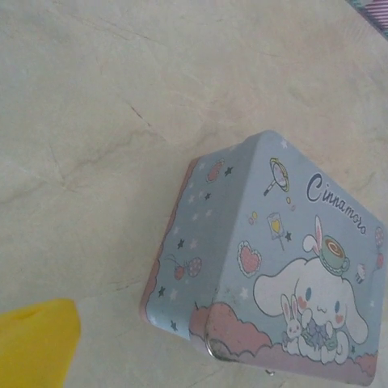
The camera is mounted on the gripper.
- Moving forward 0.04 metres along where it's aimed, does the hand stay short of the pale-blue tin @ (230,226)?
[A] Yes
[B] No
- A
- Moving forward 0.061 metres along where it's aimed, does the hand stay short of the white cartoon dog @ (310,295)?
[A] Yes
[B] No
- A
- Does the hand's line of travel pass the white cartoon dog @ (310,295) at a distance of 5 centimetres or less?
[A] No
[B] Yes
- A
